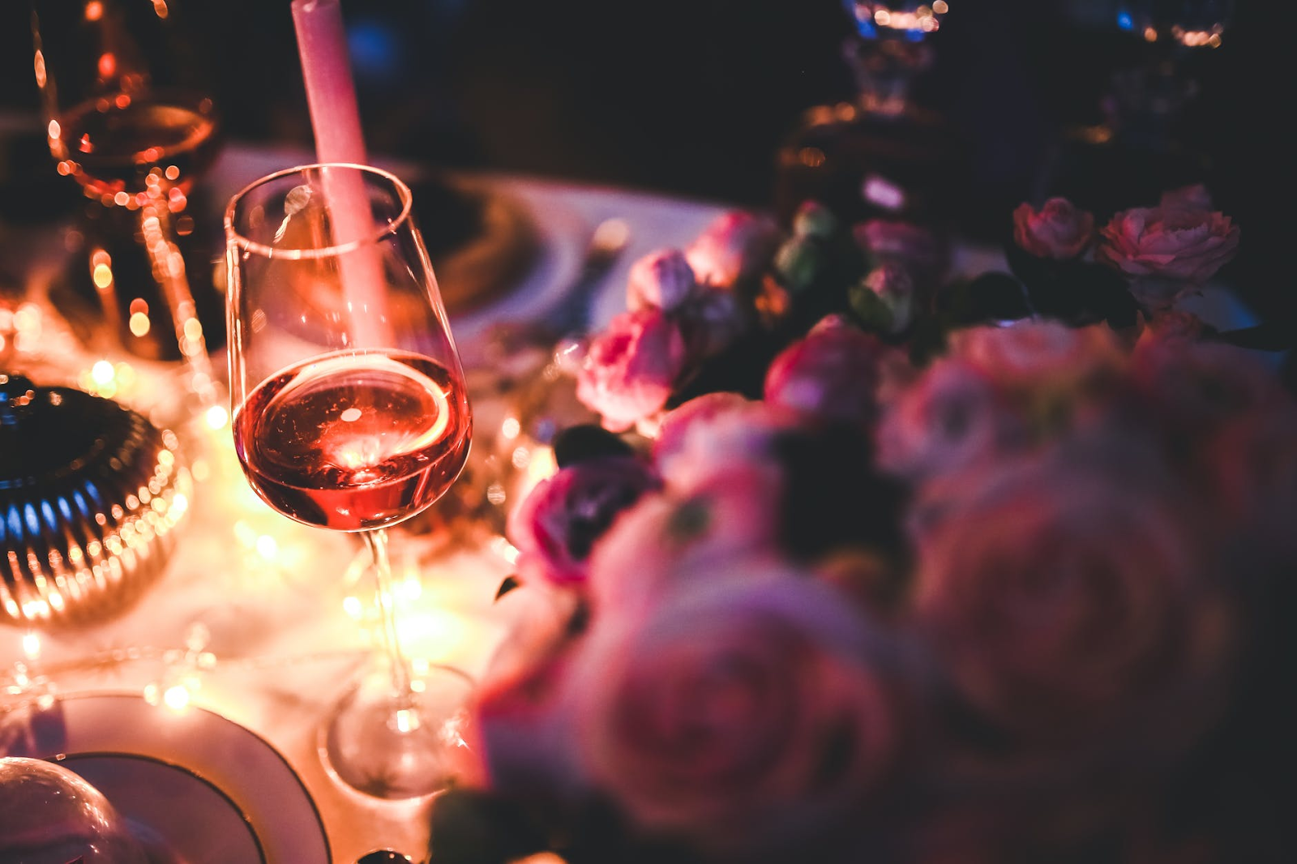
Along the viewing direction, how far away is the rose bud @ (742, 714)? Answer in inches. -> 10.0 inches
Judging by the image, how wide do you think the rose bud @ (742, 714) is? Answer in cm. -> 6.4 centimeters
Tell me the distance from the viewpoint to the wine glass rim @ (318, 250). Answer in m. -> 0.433 meters
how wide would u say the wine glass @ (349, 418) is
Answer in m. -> 0.079 meters
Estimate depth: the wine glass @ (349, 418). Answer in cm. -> 45.7 centimeters
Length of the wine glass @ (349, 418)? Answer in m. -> 0.216 meters
